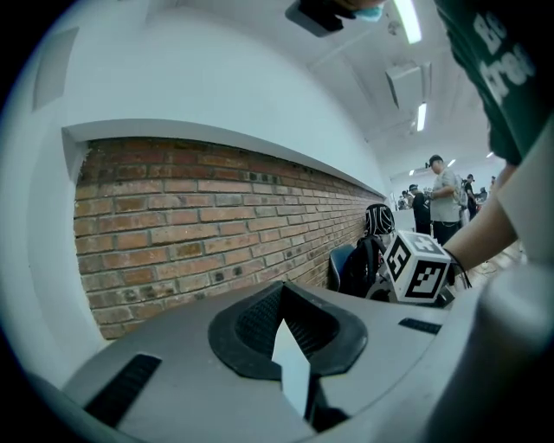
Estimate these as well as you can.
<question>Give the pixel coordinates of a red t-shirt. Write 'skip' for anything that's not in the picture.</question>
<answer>skip</answer>
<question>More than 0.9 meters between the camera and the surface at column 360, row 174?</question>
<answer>yes</answer>
